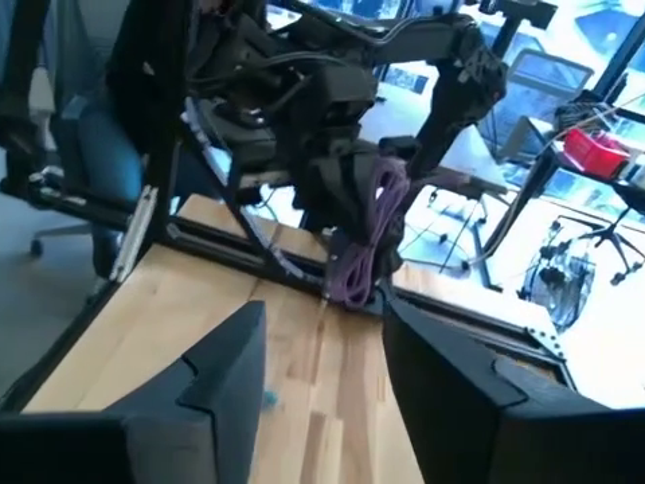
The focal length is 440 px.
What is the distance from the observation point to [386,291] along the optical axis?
77.4cm

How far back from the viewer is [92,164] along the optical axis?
4.365 ft

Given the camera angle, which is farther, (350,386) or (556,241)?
(556,241)

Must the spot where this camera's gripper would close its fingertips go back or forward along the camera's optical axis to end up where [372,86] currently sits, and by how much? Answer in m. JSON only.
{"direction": "forward", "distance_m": 0.260}

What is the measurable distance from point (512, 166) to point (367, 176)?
3.178 meters

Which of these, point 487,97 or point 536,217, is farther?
point 536,217

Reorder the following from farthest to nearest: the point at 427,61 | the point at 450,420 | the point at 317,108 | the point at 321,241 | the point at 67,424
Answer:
the point at 321,241
the point at 427,61
the point at 317,108
the point at 450,420
the point at 67,424

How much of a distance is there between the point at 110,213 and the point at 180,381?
761mm

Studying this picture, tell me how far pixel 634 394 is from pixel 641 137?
2.230 metres

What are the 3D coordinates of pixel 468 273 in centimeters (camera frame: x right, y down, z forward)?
(85.2, 18.6, 262.9)

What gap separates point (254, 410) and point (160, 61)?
58.5 centimetres

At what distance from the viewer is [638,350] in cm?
254.7

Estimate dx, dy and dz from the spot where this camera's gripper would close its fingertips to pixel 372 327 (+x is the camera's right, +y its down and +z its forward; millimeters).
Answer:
(80, 124, 625)

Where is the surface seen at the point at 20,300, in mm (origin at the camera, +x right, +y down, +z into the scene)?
(-1119, 217, 1518)

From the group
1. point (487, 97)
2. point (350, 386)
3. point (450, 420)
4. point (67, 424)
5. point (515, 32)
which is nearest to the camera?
point (67, 424)

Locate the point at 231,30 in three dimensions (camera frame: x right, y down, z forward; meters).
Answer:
(-0.079, -0.184, 0.371)

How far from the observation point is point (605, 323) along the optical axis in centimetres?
268.2

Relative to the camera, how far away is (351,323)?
72.7cm

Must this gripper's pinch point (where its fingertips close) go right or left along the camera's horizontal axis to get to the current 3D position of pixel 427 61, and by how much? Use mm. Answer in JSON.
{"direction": "right", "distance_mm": 115}

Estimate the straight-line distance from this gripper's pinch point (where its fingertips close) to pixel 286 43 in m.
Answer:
0.379

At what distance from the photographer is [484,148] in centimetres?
125.6

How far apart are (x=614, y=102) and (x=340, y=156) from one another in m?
3.839

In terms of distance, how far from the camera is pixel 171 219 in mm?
732

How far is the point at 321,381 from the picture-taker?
0.612m

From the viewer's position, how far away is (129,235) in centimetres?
65.7

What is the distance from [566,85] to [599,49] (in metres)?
0.552

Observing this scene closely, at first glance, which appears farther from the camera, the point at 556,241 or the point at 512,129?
the point at 512,129
